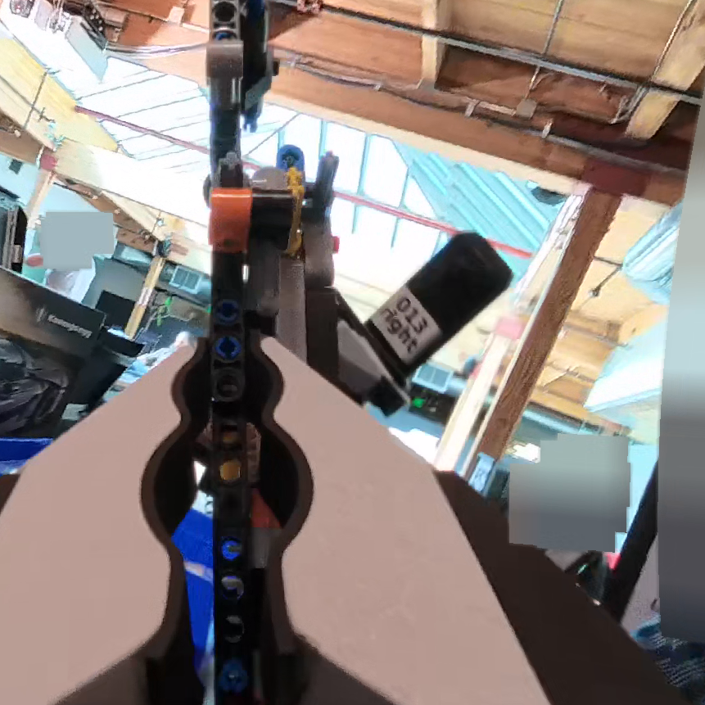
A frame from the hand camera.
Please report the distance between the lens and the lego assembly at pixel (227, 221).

about 12.6 centimetres

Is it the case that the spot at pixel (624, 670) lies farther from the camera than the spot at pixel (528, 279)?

no

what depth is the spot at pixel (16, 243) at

about 94.7 centimetres

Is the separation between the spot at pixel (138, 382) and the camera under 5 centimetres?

no

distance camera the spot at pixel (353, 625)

about 7.1 centimetres

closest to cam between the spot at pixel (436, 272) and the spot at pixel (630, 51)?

the spot at pixel (436, 272)

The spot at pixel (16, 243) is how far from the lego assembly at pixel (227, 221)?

about 96.7 centimetres

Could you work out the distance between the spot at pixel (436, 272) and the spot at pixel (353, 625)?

about 34.3 centimetres

